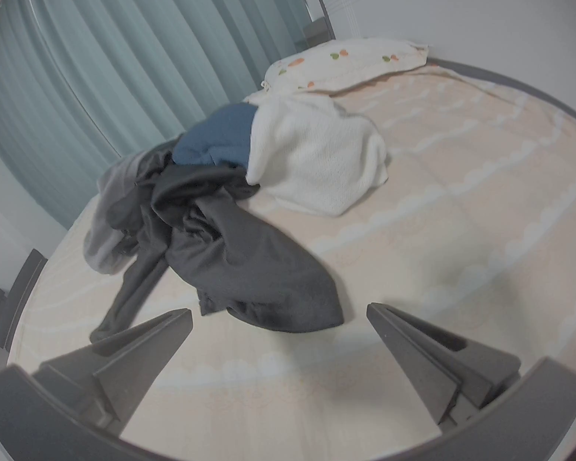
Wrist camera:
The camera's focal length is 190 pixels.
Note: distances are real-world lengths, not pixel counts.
Q: Measure the spot at pixel (246,326) to the spot at pixel (300,183), straight line. Reply in plain English.
A: The real-world distance between the spot at pixel (246,326) and the spot at pixel (300,183) is approximately 124 mm.
Q: How far is the spot at pixel (206,102) to the spot at pixel (130,174)? Reply in plain English.
A: Going straight from the spot at pixel (206,102) to the spot at pixel (130,174) covers 1147 mm.
Q: From the camera's point of view, is the spot at pixel (256,228) or the spot at pixel (303,87) farther away? Reply in plain English.
A: Given the spot at pixel (303,87) and the spot at pixel (256,228), the farther one from the lens is the spot at pixel (303,87).
Q: Estimate the camera's range to the spot at pixel (206,102). Reply in plain English.
A: Seen from the camera, the spot at pixel (206,102) lies at a depth of 1053 mm.
Q: Please give distance of the spot at pixel (437,276) from the spot at pixel (303,87). Reply in plain English.
A: The spot at pixel (437,276) and the spot at pixel (303,87) sit about 446 mm from each other.
Q: Does the spot at pixel (246,326) lie beyond 100 mm of the camera? Yes or no?
A: yes
Q: What depth would a depth sensor at the camera report for the spot at pixel (130,174)? Reply in plain English.
A: Along the camera's viewing axis, the spot at pixel (130,174) is 246 mm out.
